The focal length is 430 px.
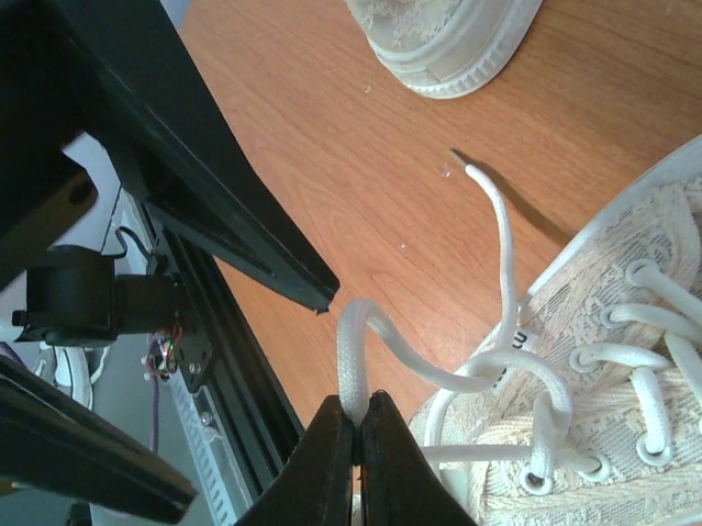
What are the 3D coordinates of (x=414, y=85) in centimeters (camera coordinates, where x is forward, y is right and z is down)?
(23.0, 3.4, -9.5)

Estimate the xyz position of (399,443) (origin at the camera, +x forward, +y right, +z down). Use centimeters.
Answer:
(6.6, 0.7, 2.8)

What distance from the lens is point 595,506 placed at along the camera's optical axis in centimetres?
11.8

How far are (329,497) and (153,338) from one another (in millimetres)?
518

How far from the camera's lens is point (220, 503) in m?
0.386

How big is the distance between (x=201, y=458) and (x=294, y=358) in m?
0.184

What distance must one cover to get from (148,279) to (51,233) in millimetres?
346

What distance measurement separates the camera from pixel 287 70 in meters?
0.359

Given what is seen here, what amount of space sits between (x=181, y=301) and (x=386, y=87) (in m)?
0.304

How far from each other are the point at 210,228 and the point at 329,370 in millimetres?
199

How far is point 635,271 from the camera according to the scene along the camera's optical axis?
13.0 centimetres

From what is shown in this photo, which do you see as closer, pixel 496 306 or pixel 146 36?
pixel 146 36

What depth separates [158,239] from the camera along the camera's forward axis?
20.28 inches

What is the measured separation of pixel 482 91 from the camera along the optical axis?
0.227 metres

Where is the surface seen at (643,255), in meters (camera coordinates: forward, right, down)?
(0.130, 0.089, -0.002)

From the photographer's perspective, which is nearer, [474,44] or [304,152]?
[474,44]

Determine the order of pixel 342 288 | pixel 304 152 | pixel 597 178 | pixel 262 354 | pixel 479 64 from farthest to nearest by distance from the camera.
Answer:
pixel 262 354
pixel 304 152
pixel 342 288
pixel 479 64
pixel 597 178

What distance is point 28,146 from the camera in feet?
0.323

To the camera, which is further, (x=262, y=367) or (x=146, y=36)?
(x=262, y=367)

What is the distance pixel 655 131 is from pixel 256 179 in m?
0.167

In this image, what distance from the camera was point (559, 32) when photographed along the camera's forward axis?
20.0cm

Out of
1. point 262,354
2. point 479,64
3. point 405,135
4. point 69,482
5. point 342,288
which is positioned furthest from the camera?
point 262,354

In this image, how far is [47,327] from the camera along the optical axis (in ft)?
1.159
